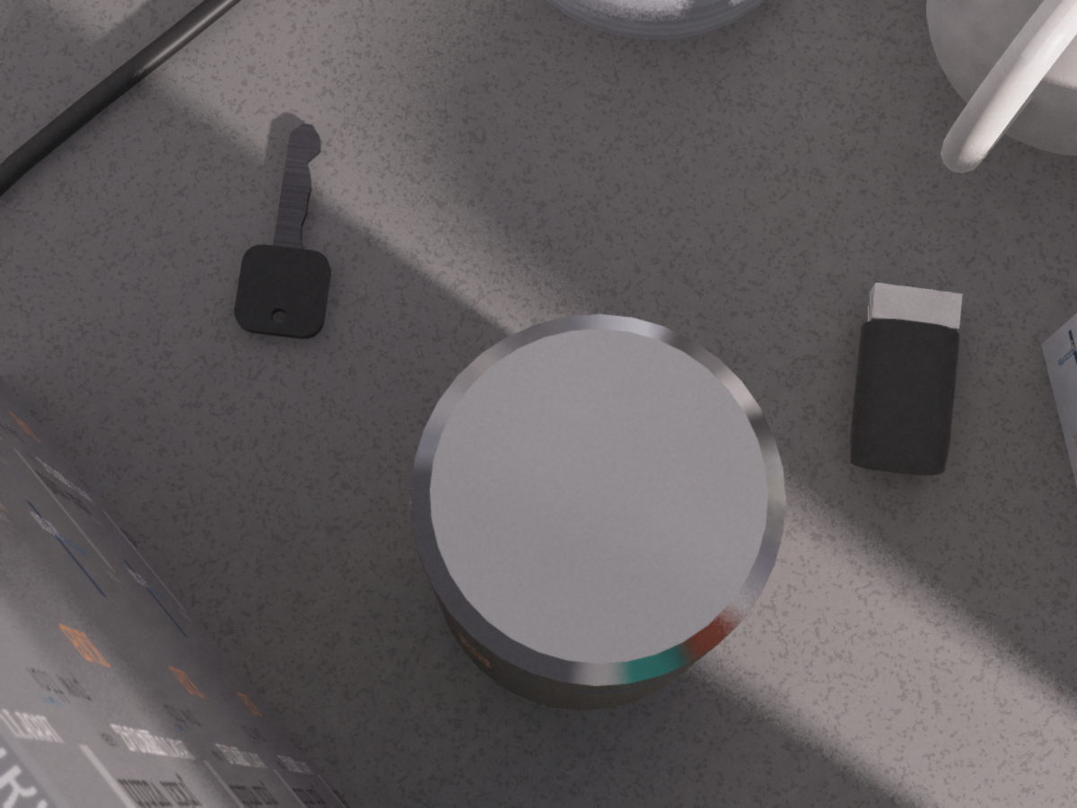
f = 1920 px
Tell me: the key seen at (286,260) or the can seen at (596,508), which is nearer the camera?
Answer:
the can
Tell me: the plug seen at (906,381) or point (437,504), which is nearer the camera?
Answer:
point (437,504)
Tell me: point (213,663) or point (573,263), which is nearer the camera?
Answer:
point (213,663)
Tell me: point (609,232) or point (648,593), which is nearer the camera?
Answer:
point (648,593)
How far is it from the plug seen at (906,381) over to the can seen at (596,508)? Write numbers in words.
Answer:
thirteen centimetres
